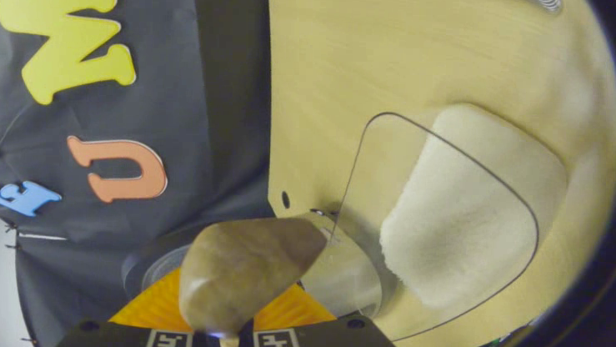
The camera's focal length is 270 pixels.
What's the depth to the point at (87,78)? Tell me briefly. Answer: It's about 44.1 cm away.
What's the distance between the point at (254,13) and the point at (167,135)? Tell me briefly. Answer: Straight line: 43.6 cm.
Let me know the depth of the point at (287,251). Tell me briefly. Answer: Depth: 8.3 cm.
